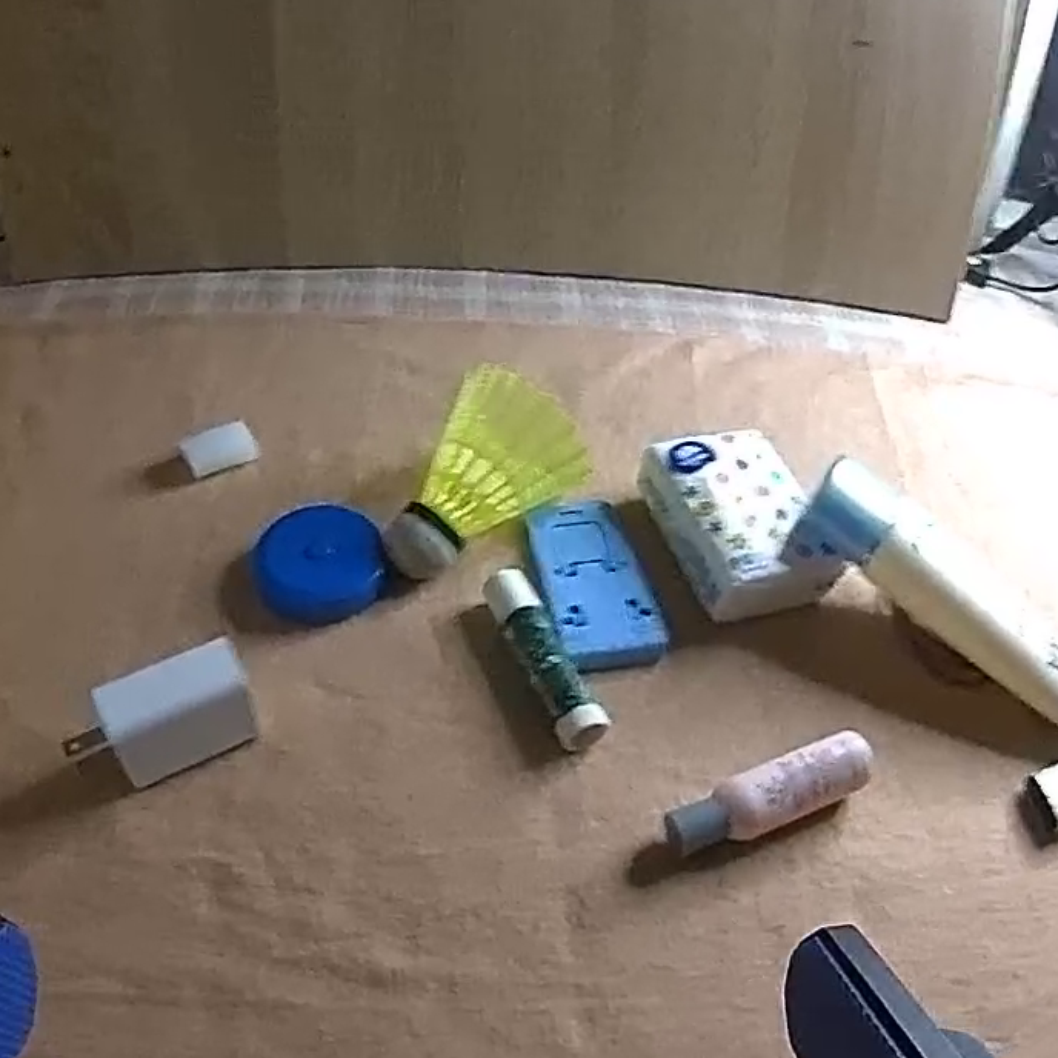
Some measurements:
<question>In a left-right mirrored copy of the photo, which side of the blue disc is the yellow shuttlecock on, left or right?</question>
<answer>Left</answer>
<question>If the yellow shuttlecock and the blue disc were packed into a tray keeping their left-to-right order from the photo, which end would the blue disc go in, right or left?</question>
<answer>Left</answer>
